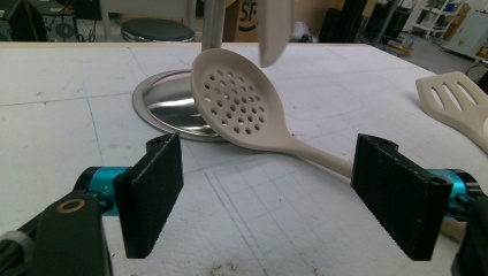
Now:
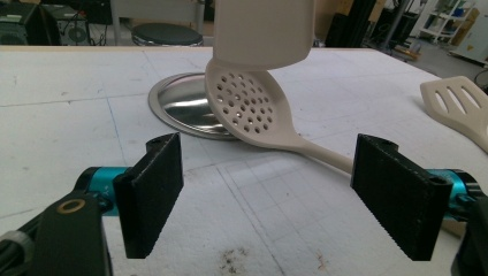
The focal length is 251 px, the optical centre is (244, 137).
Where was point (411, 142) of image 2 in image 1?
[408, 140]
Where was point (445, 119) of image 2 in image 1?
[442, 116]
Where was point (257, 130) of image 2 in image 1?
[247, 131]
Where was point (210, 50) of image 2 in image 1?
[199, 45]
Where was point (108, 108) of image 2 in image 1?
[88, 109]
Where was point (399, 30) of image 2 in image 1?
[392, 25]
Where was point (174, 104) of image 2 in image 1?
[159, 104]
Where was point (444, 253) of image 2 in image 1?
[446, 261]
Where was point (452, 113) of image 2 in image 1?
[449, 110]
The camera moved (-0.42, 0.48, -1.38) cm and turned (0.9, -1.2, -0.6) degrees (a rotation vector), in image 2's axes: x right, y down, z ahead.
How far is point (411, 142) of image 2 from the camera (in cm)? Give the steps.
Same point in image 1: (408, 140)
Lens distortion: small
With the camera's turn undone = (408, 140) rotated by (-0.9, 1.2, 0.6) degrees = (416, 146)
Disparity in x = 416 − 411 = 5 px, too small to triangulate
Depth by eye ≈ 30.0 cm
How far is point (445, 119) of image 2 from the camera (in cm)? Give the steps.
Same point in image 1: (442, 116)
Lens distortion: small
With the camera's turn undone = (442, 116) rotated by (-0.9, 1.2, 0.6) degrees = (451, 122)
Disparity in x = 451 − 445 = 6 px, too small to triangulate
Depth by eye ≈ 35.2 cm
